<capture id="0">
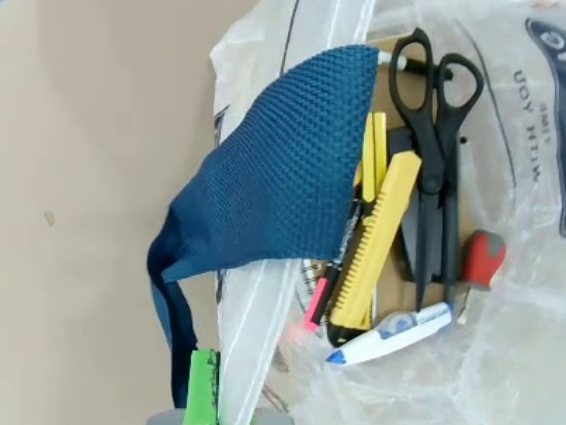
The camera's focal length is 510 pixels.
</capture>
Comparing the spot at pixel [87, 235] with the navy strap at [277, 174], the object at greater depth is the spot at pixel [87, 235].
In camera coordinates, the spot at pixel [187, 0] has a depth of 38.2 centimetres.
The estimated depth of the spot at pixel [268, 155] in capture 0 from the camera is 10.3 centimetres.
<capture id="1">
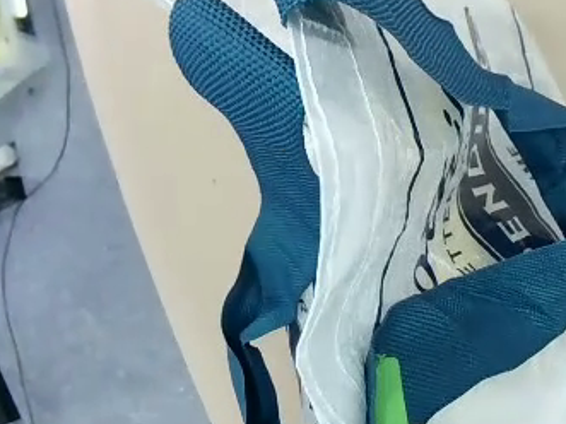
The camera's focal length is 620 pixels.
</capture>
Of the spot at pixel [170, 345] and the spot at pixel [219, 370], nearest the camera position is the spot at pixel [219, 370].
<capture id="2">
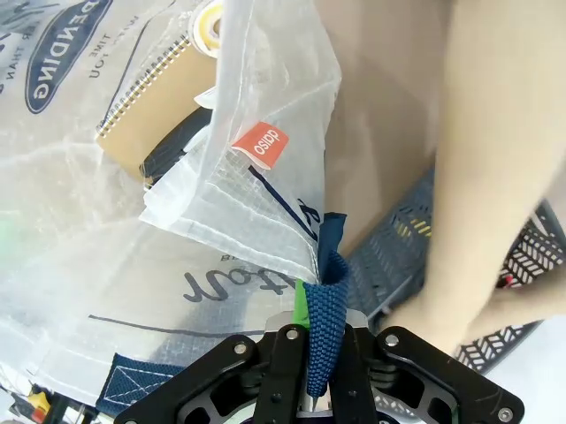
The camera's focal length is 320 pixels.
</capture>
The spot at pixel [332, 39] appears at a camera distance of 30.9 centimetres.
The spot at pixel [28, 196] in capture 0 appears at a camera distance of 36.4 centimetres.
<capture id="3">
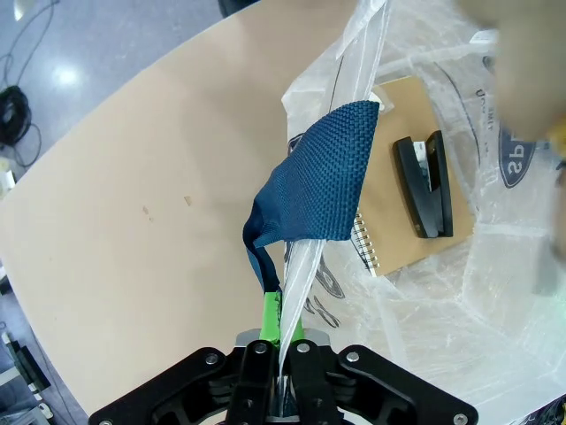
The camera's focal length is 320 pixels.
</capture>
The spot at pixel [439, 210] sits 28.5 centimetres from the camera.
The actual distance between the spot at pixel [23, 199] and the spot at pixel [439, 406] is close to 56.2 centimetres.
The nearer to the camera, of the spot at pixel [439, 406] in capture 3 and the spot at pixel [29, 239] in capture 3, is the spot at pixel [439, 406] in capture 3.
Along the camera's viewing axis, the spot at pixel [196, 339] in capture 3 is 38.5 centimetres out.
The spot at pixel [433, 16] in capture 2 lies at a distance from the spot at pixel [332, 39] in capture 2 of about 12.7 centimetres.
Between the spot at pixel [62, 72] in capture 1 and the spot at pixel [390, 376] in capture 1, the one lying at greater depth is the spot at pixel [62, 72] in capture 1.
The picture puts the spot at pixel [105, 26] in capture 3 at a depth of 121.4 centimetres.
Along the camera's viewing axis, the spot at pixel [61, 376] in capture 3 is 39.7 centimetres out.
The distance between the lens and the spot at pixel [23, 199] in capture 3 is 38.0 centimetres.
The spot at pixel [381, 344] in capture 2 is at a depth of 9.5 centimetres.
